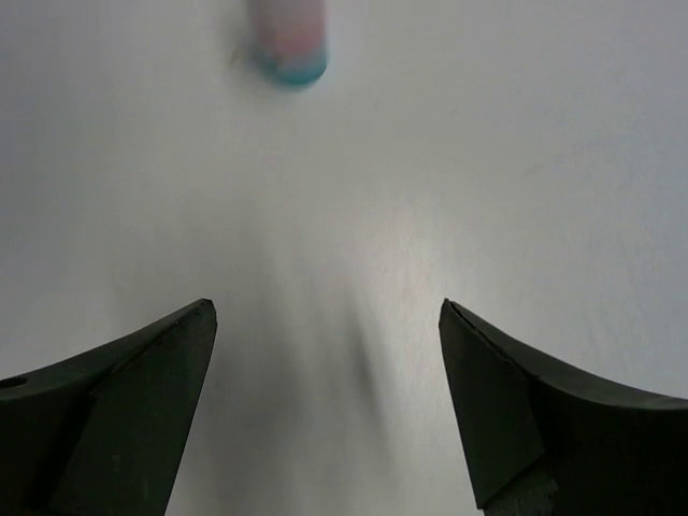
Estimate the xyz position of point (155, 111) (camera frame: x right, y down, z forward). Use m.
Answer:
(-0.125, -0.101, 0.276)

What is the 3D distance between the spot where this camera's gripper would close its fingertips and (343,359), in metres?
0.116

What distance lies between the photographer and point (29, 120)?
0.901 feet

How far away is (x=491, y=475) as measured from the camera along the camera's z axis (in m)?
0.099

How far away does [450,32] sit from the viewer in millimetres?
283

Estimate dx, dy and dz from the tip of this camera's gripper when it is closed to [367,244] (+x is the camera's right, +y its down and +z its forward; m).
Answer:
(0.021, -0.029, 0.116)

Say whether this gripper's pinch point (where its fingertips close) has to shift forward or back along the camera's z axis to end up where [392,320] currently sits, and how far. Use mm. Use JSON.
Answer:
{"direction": "forward", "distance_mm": 111}

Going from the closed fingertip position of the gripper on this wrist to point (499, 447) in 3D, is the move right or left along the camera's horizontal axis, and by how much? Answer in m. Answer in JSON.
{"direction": "right", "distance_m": 0.041}

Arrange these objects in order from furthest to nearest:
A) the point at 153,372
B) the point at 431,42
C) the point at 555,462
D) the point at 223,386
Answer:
the point at 431,42
the point at 223,386
the point at 153,372
the point at 555,462

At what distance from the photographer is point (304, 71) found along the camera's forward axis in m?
0.276

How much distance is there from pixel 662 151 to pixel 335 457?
288mm

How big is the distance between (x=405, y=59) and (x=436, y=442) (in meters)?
0.247

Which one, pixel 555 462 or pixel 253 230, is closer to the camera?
pixel 555 462

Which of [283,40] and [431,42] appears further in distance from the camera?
[431,42]

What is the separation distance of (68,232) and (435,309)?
23.8 centimetres

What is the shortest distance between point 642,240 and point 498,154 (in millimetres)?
107

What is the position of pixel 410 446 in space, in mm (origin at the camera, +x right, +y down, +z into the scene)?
(39, 110, 252)

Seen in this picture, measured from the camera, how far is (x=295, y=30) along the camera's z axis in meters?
0.253

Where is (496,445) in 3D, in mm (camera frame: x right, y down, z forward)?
(35, 42, 96)

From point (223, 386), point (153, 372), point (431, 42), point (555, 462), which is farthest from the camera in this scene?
point (431, 42)

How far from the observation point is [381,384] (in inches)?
10.08

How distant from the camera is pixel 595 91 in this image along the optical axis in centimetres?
27.9

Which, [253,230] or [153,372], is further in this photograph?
[253,230]

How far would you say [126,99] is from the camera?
27.7cm

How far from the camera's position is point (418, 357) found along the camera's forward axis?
258 mm

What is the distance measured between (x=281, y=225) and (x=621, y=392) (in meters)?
0.218

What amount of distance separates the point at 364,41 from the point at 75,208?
0.219 metres
